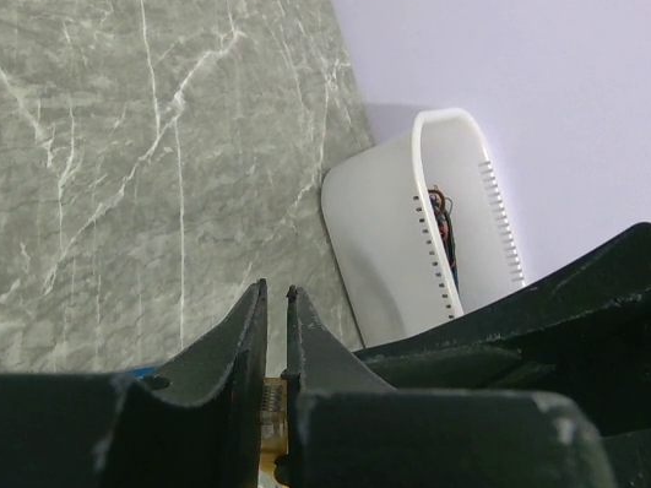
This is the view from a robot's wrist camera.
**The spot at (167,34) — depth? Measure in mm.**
442 mm

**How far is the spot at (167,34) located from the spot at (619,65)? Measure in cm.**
52.9 cm

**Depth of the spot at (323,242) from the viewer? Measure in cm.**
58.2 cm

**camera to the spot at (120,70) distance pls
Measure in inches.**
15.4 in

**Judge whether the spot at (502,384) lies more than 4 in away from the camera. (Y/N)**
Y

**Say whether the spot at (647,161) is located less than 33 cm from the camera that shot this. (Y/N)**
N

